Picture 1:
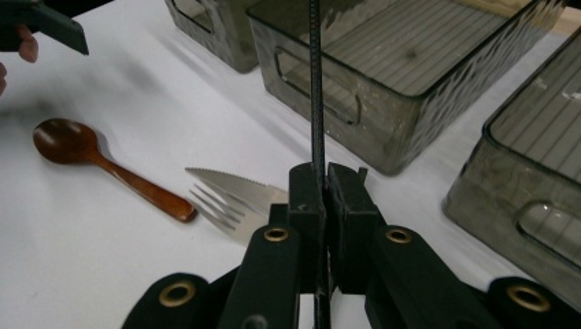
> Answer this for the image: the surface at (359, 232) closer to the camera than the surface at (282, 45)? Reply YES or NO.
YES
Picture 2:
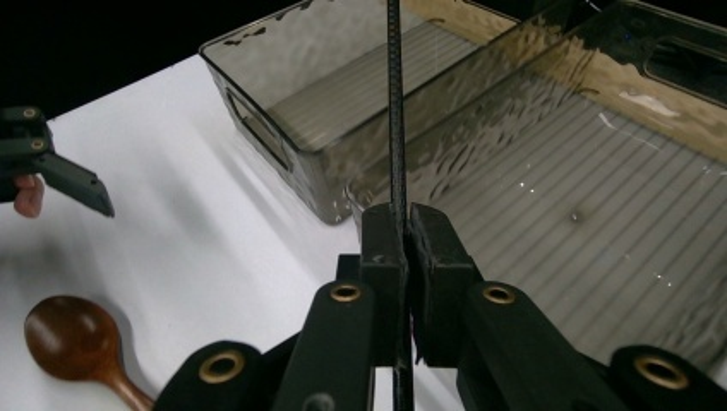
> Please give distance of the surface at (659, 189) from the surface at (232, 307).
Approximately 0.299 m.
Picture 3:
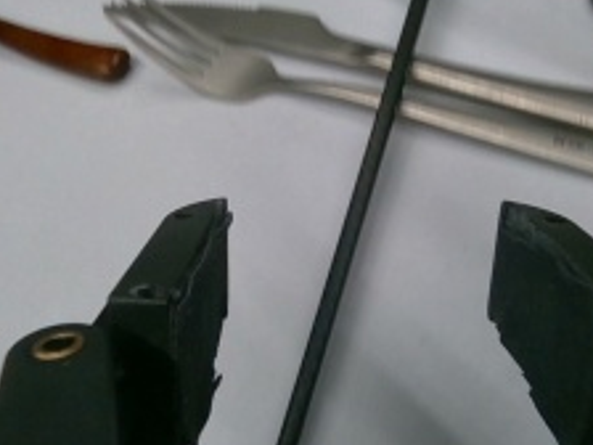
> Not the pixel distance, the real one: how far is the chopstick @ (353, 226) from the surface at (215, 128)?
Approximately 0.064 m.
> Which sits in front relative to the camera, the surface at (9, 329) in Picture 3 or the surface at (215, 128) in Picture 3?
The surface at (9, 329) in Picture 3 is in front.
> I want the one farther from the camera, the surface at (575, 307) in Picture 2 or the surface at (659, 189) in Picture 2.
the surface at (659, 189) in Picture 2
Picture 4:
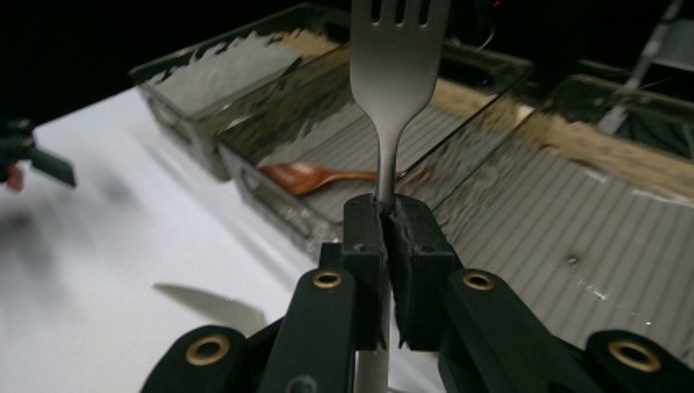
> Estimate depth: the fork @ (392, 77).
Roughly 0.084 m.
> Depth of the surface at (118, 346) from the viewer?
The depth is 0.253 m.
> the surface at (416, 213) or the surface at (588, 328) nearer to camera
The surface at (416, 213) is nearer.
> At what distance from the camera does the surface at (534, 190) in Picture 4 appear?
It's about 0.318 m away.
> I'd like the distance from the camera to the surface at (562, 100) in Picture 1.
I'd say 0.235 m.
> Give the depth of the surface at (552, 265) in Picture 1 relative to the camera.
I'd estimate 0.148 m.
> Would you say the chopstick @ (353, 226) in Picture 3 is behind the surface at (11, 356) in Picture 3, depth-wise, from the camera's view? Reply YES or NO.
YES
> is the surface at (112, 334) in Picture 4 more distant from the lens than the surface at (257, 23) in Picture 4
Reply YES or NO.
NO
